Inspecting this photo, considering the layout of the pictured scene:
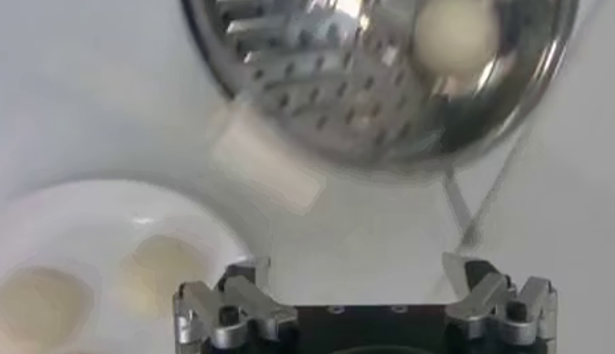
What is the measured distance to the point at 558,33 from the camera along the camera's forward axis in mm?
330

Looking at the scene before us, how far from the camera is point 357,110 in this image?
376mm

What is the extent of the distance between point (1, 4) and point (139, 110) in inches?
5.68

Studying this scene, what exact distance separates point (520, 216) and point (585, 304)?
8.18 inches

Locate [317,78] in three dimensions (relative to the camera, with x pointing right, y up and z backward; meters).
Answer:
(0.009, 0.081, -0.360)

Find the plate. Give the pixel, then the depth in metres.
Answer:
[82,284], 0.452 metres

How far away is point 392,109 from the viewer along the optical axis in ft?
1.270

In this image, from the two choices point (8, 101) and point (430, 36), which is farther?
point (8, 101)

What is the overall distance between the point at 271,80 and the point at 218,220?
0.191 meters

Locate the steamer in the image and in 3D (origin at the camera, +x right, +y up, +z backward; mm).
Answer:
(374, 27), at (57, 127, -364)

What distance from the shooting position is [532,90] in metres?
0.326

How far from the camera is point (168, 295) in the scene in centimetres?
47.8

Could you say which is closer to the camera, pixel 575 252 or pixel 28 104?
pixel 28 104

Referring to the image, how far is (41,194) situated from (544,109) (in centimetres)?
61.8

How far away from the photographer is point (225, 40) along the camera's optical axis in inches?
12.62

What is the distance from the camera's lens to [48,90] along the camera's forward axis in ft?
1.388

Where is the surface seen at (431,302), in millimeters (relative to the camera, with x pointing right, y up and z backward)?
(169, -170, -590)

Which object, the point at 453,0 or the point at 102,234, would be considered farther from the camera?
the point at 102,234

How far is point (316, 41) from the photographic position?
35.3cm
